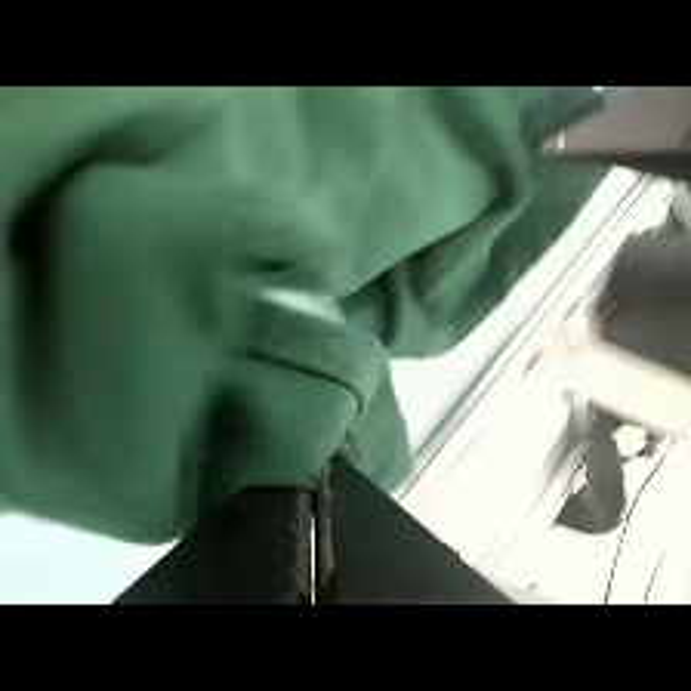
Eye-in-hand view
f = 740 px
[request] Is the gap between the camera and the surface at (640,273) smaller than 10 in? Format: JSON
[reply] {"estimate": false}
[request] Find the distance between the surface at (50,529) and the camera. (Unit: inches) Format: JSON
[reply] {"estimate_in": 8.7}
[request] Please tell me the depth of the surface at (624,325) as seen from the camera. (Unit: inches) Format: JSON
[reply] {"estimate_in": 19.6}
[request] Roughly how far is the surface at (599,473) from the surface at (50,529) in the actual scene, in inches? Format: JSON
[reply] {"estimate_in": 17.1}
[request] Which would the camera see as farther away: the surface at (66,544) or the surface at (581,476)? Format: JSON
[reply] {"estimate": "surface at (581,476)"}
